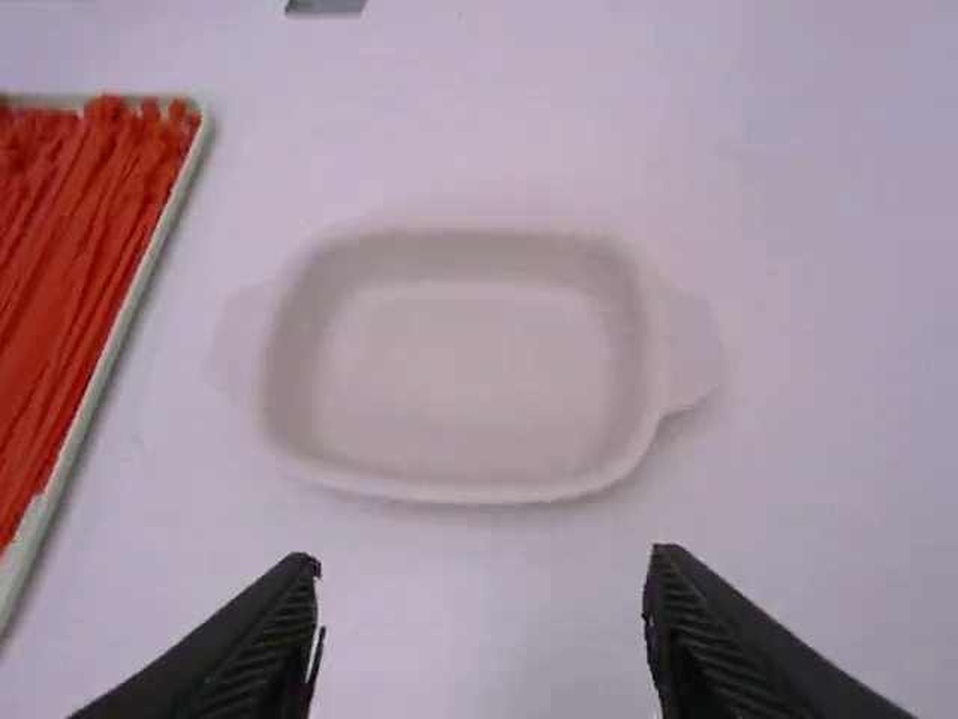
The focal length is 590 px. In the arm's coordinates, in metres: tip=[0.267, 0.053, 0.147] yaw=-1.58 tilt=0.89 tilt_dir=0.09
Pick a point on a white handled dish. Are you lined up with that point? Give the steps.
White handled dish: pixel (466, 375)
Where the gripper would land, going straight down: (534, 615)
Error right in the picture ≈ -0.030 m
Error up in the picture ≈ 0.117 m
Picture right, in the arm's axes = (cos(yaw), sin(yaw)) = (cos(-1.58), sin(-1.58)) = (-0.009, -1.000)
Picture up, in the arm's axes = (-sin(yaw), cos(yaw)) = (1.000, -0.009)
Move = error right * picture right + error up * picture up = -0.030 * (-0.009, -1.000) + 0.117 * (1.000, -0.009) = (0.117, 0.029) m
Target = tip + move = (0.267, 0.053) + (0.117, 0.029) = (0.384, 0.082) m
Distance to move = sqrt(0.117^2 + 0.029^2) = 0.121 m
Lined up (within 0.02 m)? 0.121 >= 0.02, so no
